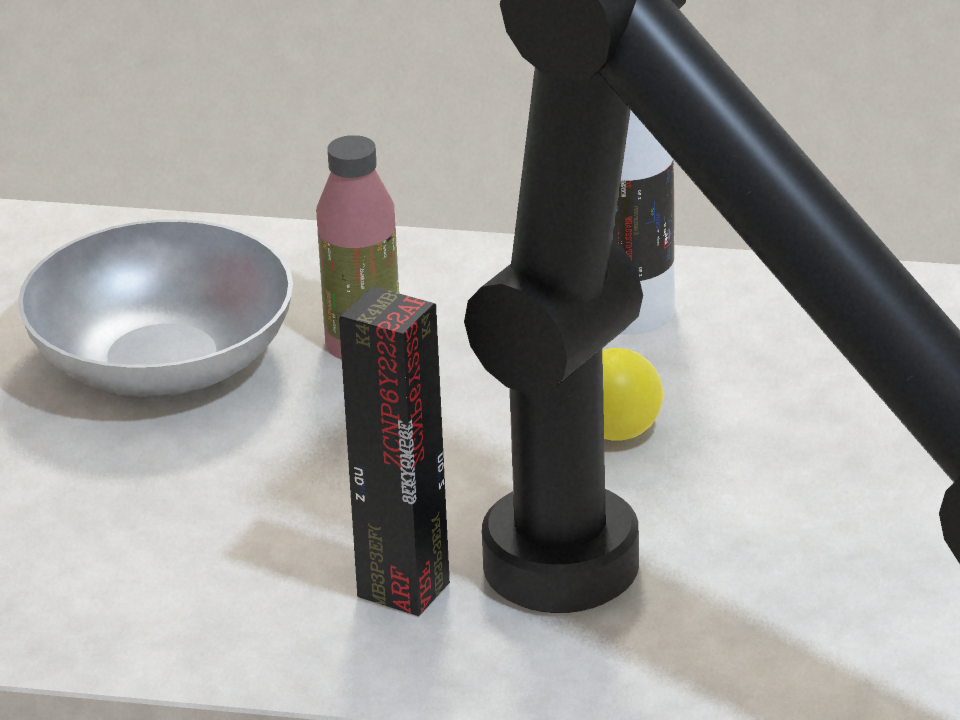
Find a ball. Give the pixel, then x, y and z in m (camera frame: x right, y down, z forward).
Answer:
(629,394), at (0.090, 0.021, 2.276)

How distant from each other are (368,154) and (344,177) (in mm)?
21

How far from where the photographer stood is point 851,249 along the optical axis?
6.265 feet

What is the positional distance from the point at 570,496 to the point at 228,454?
0.27 metres

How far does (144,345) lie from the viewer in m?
2.41

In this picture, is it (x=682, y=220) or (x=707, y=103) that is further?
(x=682, y=220)

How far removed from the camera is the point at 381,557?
85.06 inches

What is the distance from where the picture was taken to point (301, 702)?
2109 millimetres

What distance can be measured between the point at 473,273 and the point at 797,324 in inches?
8.68

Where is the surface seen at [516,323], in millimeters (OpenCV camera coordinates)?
(20, -20, 2071)

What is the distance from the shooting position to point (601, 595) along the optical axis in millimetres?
2165

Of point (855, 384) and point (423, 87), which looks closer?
point (855, 384)

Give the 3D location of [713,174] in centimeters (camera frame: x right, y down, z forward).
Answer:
(12.0, -9.5, 192.9)

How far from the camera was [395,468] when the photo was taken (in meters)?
2.12

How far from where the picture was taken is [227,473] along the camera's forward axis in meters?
2.30

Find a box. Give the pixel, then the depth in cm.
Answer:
(395,449), 211.0 cm

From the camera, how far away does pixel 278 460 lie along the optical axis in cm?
230.7

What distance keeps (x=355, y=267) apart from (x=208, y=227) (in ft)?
0.45

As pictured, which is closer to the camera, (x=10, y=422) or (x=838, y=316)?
(x=838, y=316)
